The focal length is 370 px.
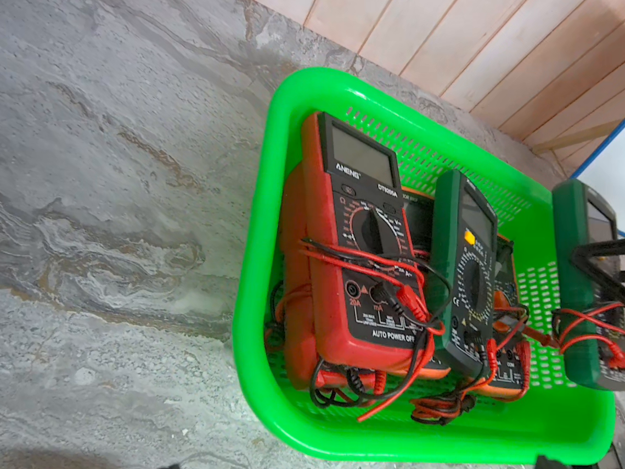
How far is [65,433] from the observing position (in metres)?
0.229

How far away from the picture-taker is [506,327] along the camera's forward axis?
348 millimetres

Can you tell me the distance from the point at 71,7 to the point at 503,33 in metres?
0.462

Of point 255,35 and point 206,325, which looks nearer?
point 206,325

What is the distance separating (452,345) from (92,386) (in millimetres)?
245

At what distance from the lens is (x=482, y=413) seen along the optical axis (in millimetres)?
344

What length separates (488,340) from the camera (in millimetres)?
279

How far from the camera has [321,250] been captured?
0.224 m

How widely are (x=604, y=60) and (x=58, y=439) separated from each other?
0.709 m

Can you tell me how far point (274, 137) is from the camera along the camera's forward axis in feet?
0.822

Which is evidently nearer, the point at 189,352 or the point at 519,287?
the point at 189,352

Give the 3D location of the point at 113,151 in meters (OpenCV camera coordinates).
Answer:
(-0.147, -0.056, 0.306)

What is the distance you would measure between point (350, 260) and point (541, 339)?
0.840 feet

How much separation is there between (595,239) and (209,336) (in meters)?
0.338

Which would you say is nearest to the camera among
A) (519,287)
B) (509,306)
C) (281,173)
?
(281,173)

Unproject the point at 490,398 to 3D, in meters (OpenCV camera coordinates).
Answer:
(0.194, 0.167, 0.368)

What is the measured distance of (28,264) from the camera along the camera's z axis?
0.839 ft

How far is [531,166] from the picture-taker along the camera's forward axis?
596 mm

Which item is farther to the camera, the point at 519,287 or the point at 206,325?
the point at 519,287

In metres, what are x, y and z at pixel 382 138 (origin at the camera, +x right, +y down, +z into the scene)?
(0.065, -0.079, 0.335)

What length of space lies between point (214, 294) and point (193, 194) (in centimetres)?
8.1

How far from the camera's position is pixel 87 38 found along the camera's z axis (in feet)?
1.095

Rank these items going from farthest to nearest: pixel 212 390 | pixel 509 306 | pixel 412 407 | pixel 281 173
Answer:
pixel 509 306, pixel 412 407, pixel 212 390, pixel 281 173
